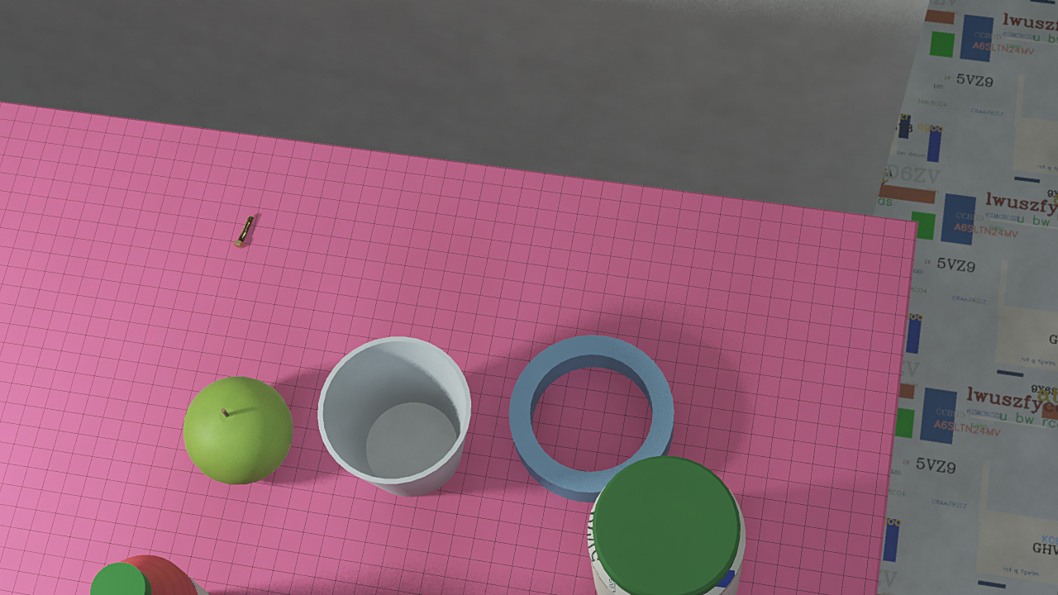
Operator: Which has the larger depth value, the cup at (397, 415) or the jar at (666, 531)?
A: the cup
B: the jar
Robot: A: the cup
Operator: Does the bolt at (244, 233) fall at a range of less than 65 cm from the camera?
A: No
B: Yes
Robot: A: No
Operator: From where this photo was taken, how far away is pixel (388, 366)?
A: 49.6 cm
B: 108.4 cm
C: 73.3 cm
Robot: B: 108.4 cm
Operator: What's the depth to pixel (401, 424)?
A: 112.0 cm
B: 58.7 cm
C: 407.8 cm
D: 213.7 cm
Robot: A: 112.0 cm
